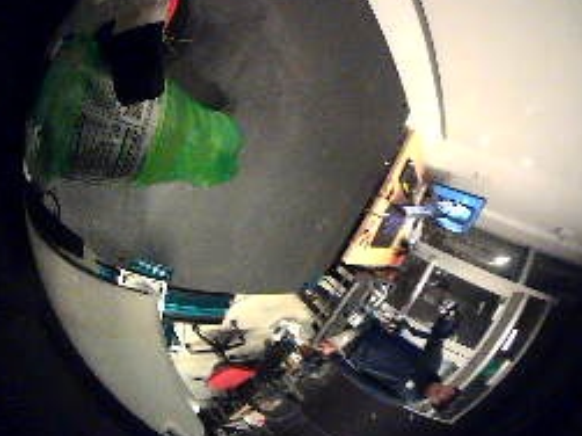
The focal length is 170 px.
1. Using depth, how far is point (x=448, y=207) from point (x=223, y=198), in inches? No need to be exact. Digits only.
58
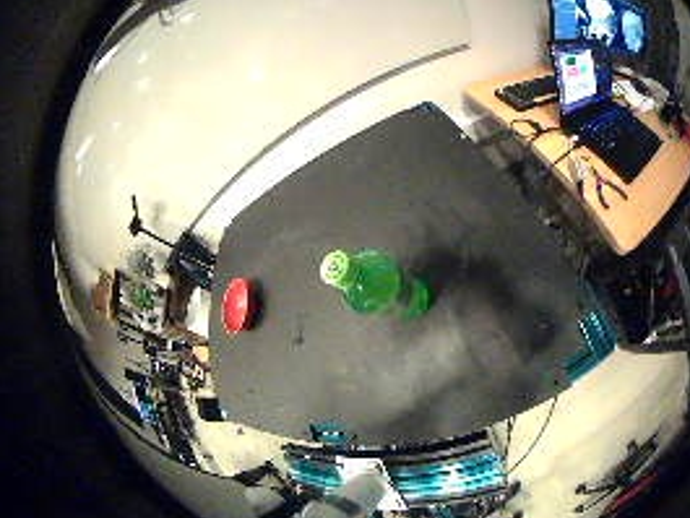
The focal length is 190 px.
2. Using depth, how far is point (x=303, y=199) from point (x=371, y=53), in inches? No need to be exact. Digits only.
23
